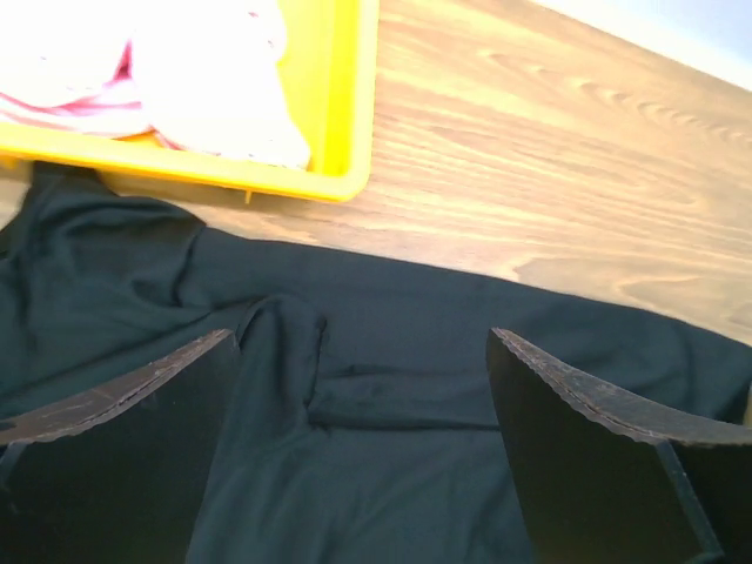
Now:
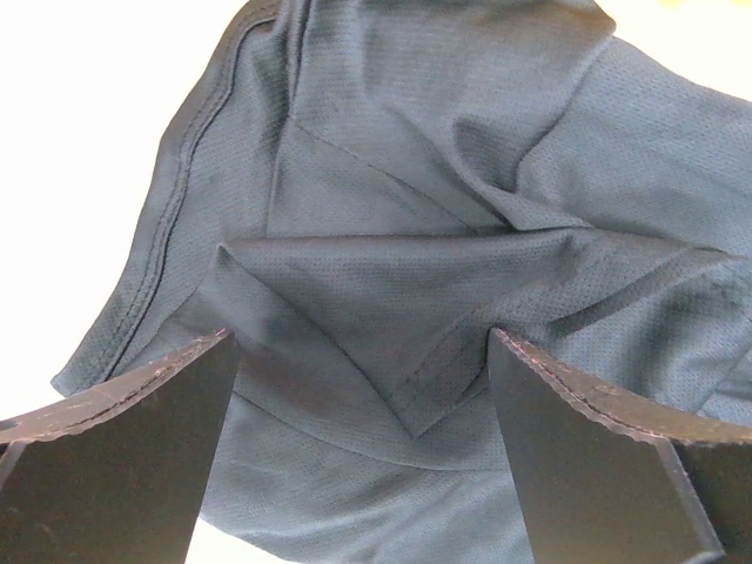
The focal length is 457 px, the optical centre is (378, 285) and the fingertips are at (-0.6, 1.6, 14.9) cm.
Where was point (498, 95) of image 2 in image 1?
[150, 265]
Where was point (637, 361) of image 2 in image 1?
[276, 366]
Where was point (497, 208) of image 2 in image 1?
[169, 317]
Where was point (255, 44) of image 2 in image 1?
out of view
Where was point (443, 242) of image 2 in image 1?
[146, 344]
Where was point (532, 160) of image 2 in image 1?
[185, 289]
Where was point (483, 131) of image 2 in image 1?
[148, 283]
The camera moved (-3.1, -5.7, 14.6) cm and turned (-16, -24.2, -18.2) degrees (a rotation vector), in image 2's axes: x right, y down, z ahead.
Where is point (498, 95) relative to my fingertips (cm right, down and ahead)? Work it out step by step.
Same point in image 1: (150, 265)
Lens distortion: small
Corrected for the turn = (150, 265) rotated by (16, 24.2, 18.2) degrees = (387, 102)
Disparity in x = 387 - 498 = -111 px
Pixels from centre = 387 - 378 = 9 px
Depth = (focal length * move right - pixels from centre * move ahead) / disparity = (457 * (-3.1) - 9 * 14.6) / (-111) = (-1416.7 - 131.4) / (-111) = -1548.1 / (-111) = 13.9 cm
Right of the camera = (x - centre x) * depth / focal length = (498 - 378) * 13.9 / 457 = 3.6 cm
Down from the camera = (y - centre y) * depth / focal length = (95 - 285) * 13.9 / 457 = -5.8 cm
Offset = (right, down, depth) - fingertips = (3.6, -5.8, 13.9) - (-0.6, 1.6, 14.9) = (4.2, -7.4, -1.0) cm
Between the fingers? no
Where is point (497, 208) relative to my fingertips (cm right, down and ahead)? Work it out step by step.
Same point in image 1: (169, 317)
Lens distortion: small
Corrected for the turn = (169, 317) rotated by (16, 24.2, 18.2) degrees = (390, 157)
Disparity in x = 390 - 497 = -107 px
Pixels from centre = 390 - 378 = 12 px
Depth = (focal length * move right - pixels from centre * move ahead) / disparity = (457 * (-3.1) - 12 * 14.6) / (-107) = (-1416.7 - 175.2) / (-107) = -1591.9 / (-107) = 14.9 cm
Right of the camera = (x - centre x) * depth / focal length = (497 - 378) * 14.9 / 457 = 3.9 cm
Down from the camera = (y - centre y) * depth / focal length = (208 - 285) * 14.9 / 457 = -2.5 cm
Offset = (right, down, depth) - fingertips = (3.9, -2.5, 14.9) - (-0.6, 1.6, 14.9) = (4.5, -4.1, 0.0) cm
Between the fingers? no
